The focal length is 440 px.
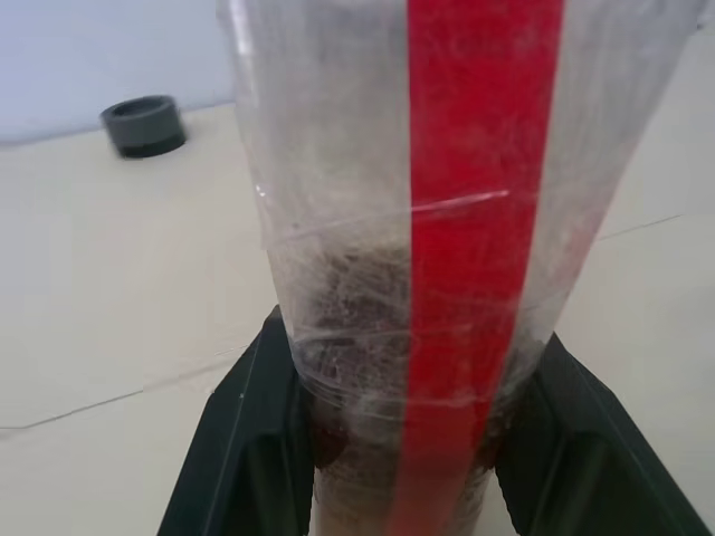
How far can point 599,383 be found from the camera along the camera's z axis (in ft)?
0.22

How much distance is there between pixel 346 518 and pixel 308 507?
0.01 meters

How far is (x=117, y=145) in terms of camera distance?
383 millimetres

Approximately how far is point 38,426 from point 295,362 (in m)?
0.17

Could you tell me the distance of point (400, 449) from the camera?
64 mm

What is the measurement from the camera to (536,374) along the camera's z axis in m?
0.06

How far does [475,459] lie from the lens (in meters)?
0.07

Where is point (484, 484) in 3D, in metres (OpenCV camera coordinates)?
(0.022, 0.036, 0.074)

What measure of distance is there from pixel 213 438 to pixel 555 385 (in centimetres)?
4.9

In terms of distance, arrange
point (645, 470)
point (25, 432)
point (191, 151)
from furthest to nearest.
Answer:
point (191, 151) → point (25, 432) → point (645, 470)

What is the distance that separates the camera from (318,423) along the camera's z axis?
0.215 ft

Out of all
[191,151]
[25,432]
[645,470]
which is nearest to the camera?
[645,470]

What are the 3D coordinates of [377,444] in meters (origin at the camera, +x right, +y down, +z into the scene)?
(0.003, 0.026, 0.064)

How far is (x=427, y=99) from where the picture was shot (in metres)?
0.06

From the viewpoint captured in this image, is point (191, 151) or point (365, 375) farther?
point (191, 151)

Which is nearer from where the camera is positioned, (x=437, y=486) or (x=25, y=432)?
(x=437, y=486)

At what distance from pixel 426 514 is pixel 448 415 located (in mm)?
23

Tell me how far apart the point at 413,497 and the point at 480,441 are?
0.01 meters

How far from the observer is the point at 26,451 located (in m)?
0.17

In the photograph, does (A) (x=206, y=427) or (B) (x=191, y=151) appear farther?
(B) (x=191, y=151)

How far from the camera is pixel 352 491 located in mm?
71

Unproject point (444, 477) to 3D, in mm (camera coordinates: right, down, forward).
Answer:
(14, 32, 68)
